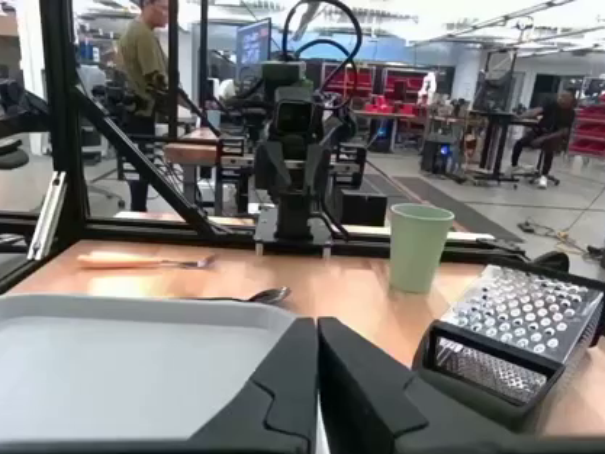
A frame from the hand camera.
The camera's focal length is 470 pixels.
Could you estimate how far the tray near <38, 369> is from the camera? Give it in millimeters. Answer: 406 millimeters
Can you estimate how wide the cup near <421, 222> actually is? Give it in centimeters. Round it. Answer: 7 centimeters
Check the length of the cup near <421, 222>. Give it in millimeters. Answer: 121 millimeters
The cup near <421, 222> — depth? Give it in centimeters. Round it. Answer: 61 centimeters
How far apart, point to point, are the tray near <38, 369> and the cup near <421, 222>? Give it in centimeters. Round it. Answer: 47 centimeters
